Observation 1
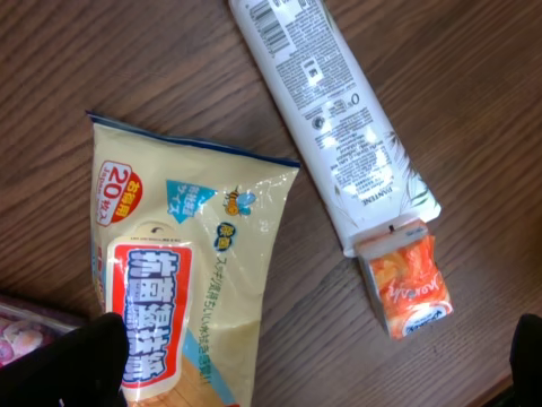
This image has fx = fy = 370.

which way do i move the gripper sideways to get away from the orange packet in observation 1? left
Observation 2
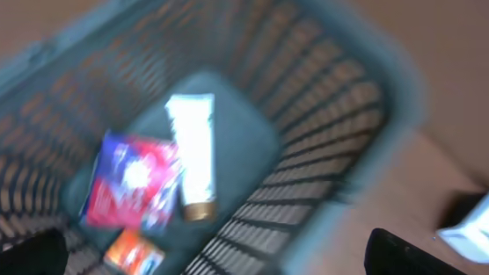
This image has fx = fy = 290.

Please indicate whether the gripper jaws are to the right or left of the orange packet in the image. right
